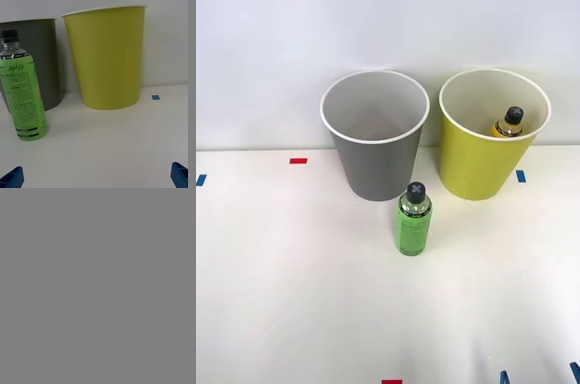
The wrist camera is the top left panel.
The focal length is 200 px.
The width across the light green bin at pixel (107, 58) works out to 17.0 cm.
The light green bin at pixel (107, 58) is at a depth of 45.0 cm.
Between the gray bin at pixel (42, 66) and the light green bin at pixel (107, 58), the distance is 16.7 cm.
